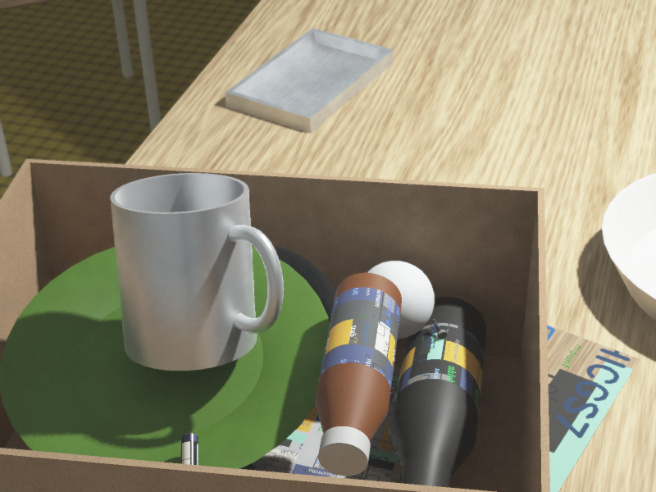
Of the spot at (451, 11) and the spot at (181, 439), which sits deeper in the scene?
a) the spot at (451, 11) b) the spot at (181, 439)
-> a)
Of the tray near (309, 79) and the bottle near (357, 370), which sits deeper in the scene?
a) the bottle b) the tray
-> b)
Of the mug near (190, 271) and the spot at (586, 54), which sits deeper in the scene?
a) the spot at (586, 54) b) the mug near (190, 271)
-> a)
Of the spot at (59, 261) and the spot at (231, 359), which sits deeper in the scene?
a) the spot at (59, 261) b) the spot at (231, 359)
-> a)
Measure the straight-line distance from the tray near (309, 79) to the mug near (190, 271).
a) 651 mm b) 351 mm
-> a)
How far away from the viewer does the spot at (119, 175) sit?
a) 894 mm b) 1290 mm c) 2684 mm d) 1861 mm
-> a)
